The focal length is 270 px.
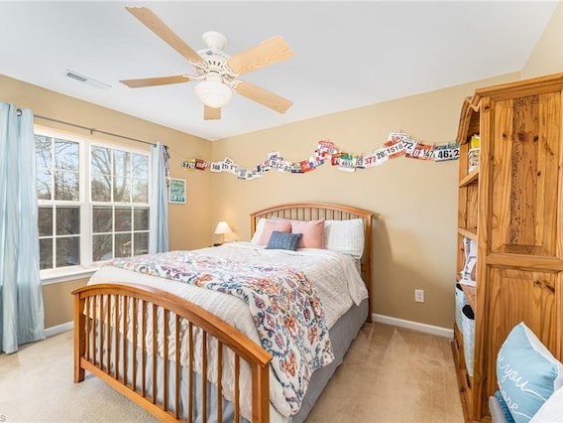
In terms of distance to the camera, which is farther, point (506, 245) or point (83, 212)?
point (83, 212)

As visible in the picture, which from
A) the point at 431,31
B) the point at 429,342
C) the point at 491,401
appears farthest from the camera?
the point at 429,342

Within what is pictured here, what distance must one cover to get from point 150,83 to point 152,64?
22.5 inches

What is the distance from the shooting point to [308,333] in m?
1.54

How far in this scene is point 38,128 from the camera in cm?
263

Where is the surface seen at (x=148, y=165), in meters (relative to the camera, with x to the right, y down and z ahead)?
(-1.82, -0.63, 3.65)

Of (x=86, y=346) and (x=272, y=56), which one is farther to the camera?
(x=86, y=346)

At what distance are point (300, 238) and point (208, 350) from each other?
1.76 metres

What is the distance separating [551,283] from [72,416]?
105 inches

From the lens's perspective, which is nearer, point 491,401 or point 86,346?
point 491,401

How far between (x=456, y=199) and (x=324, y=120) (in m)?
1.71

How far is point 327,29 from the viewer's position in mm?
1774

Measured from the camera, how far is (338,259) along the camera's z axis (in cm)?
245

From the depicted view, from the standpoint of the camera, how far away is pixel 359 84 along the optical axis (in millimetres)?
2569

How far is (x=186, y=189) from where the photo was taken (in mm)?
4079

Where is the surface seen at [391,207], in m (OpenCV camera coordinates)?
(1.19, -0.05, 2.93)

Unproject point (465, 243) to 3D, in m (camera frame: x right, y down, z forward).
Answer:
(1.46, 0.26, 2.14)

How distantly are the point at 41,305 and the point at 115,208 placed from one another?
48.6 inches

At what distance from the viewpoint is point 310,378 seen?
1536 millimetres

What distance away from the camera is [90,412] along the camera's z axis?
1613 mm

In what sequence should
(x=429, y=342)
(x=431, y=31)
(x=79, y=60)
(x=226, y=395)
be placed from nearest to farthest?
(x=226, y=395)
(x=431, y=31)
(x=79, y=60)
(x=429, y=342)

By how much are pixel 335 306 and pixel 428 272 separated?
131 cm

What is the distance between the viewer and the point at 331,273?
217cm
